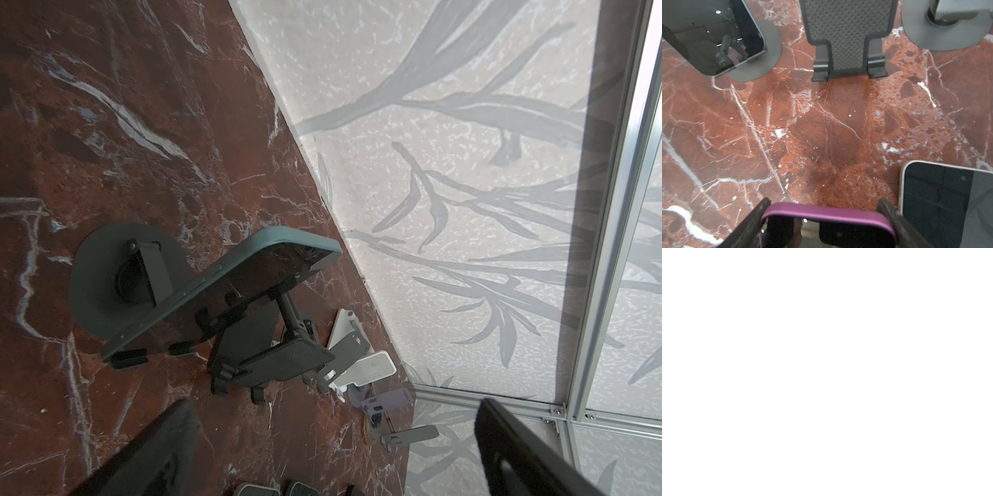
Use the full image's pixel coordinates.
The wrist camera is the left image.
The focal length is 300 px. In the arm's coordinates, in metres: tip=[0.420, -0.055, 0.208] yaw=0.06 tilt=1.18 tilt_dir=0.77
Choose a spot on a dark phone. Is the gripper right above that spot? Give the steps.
Dark phone: at (235, 281)
Going straight down, the gripper lands at: (53, 364)
Error right in the picture: about 0.016 m
Error up in the picture: about 0.043 m
Picture right, in the arm's axes = (cos(yaw), sin(yaw)) = (cos(0.06), sin(0.06)) = (0.998, 0.060)
Picture up, in the arm's axes = (-sin(yaw), cos(yaw)) = (-0.060, 0.998)
Move = error right * picture right + error up * picture up = 0.016 * (0.998, 0.060) + 0.043 * (-0.060, 0.998) = (0.013, 0.044) m
Goal = tip + move = (0.420, -0.055) + (0.013, 0.044) = (0.433, -0.011) m
Distance to move = sqrt(0.013^2 + 0.044^2) = 0.046 m
Lined up (within 0.02 m)? 0.046 >= 0.02, so no
